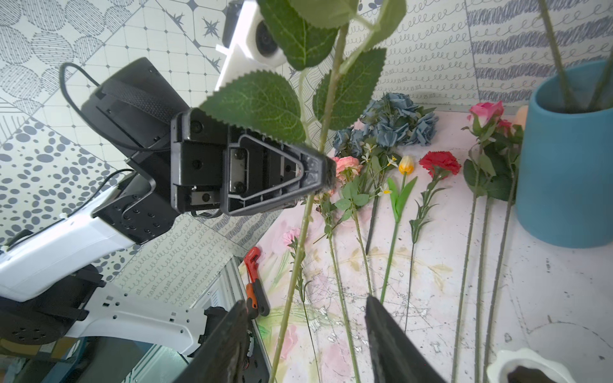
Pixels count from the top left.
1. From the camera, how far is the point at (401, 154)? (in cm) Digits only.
56.0
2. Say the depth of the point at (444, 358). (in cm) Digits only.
30.9
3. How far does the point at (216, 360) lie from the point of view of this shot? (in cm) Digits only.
6.4
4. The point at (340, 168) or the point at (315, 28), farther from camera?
point at (340, 168)
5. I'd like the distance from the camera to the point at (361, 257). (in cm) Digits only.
47.4
